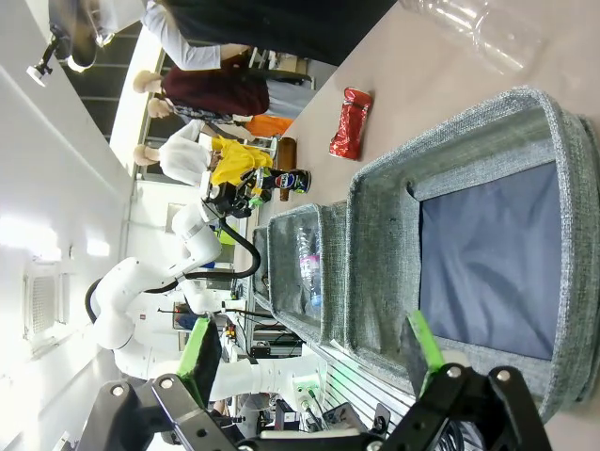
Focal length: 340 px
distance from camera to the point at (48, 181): 2.49 meters
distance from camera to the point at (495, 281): 0.28 meters
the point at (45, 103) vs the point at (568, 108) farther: the point at (45, 103)
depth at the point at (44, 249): 2.42 meters
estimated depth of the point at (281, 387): 0.96 meters
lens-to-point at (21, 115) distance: 1.88 meters
